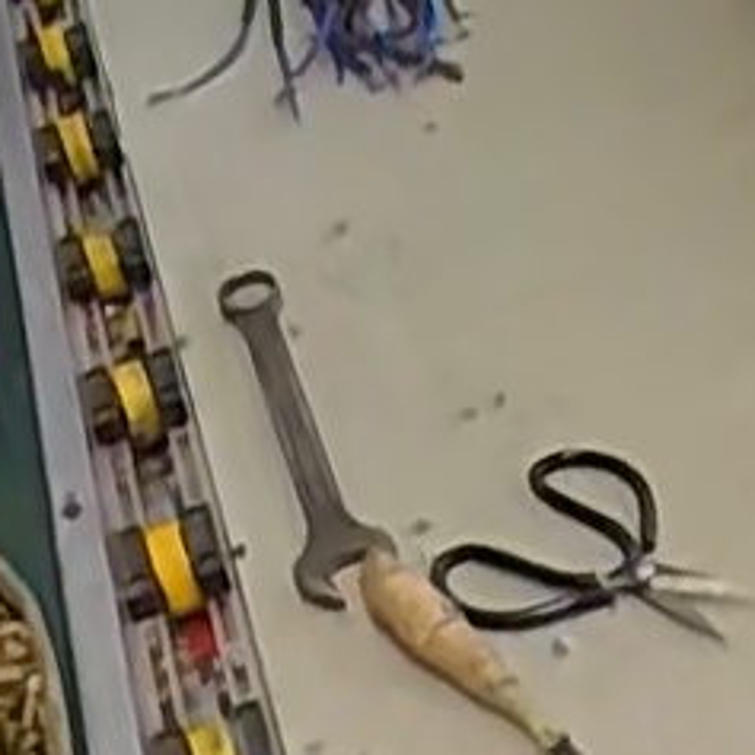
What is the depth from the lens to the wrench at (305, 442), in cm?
107.0
